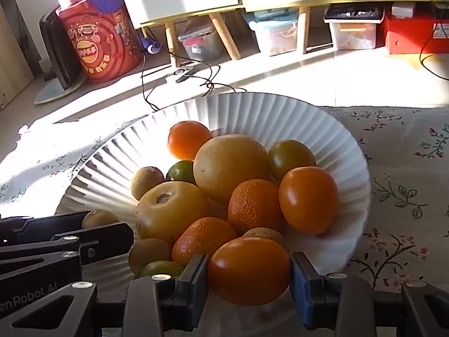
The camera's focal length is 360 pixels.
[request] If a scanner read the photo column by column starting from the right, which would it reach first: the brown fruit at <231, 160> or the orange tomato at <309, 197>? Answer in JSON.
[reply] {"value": "the orange tomato"}
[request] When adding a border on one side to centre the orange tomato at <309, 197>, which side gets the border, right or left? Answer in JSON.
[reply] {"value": "right"}
